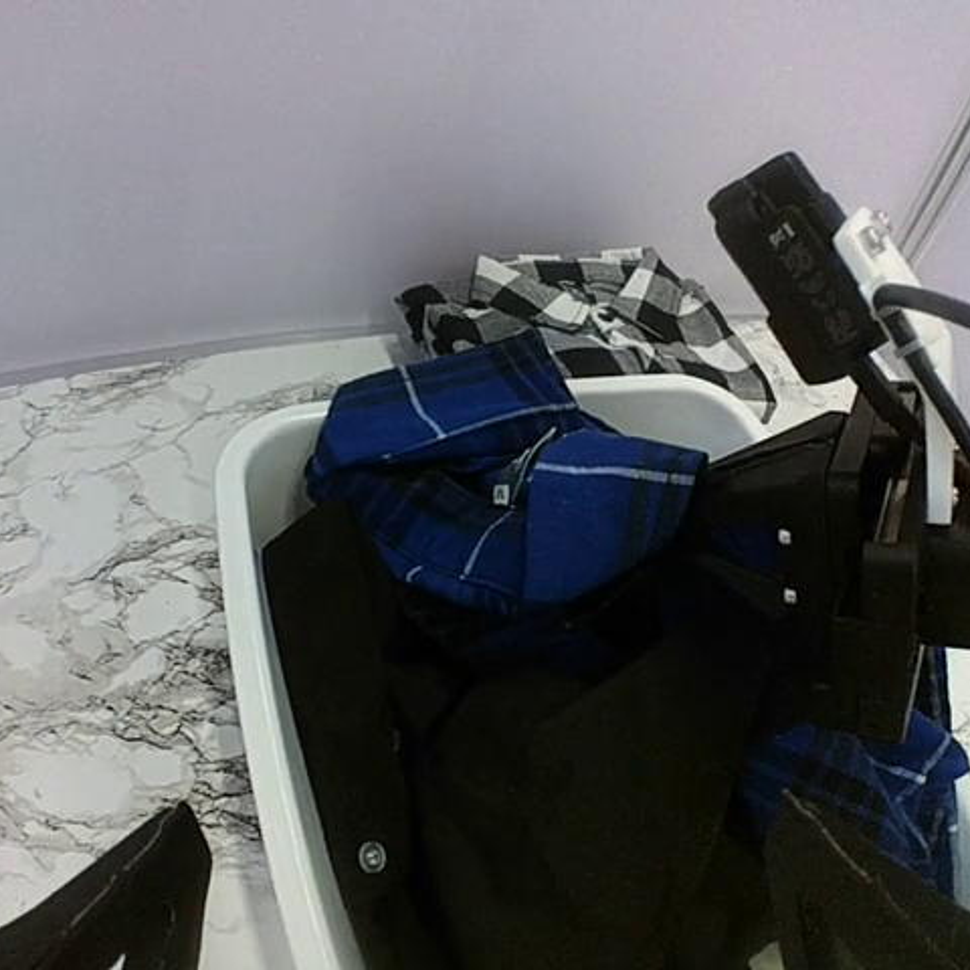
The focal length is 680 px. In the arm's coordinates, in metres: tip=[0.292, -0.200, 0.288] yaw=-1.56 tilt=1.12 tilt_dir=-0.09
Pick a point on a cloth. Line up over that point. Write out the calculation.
Cloth: at (490, 445)
Where the gripper would land: (403, 920)
Offset right in the picture ≈ 0.019 m
Offset up in the picture ≈ 0.163 m
Picture right, in the arm's axes = (cos(yaw), sin(yaw)) = (cos(-1.56), sin(-1.56)) = (0.011, -1.000)
Picture up, in the arm's axes = (-sin(yaw), cos(yaw)) = (1.000, 0.011)
Move = offset right × picture right + offset up × picture up = 0.019 × (0.011, -1.000) + 0.163 × (1.000, 0.011) = (0.163, -0.017) m
Target = tip + move = (0.292, -0.200) + (0.163, -0.017) = (0.455, -0.217) m
Distance to move = √(0.163² + (-0.017)²) = 0.164 m
Lined up to begin with (within 0.02 m)? 0.164 ≥ 0.02, so no
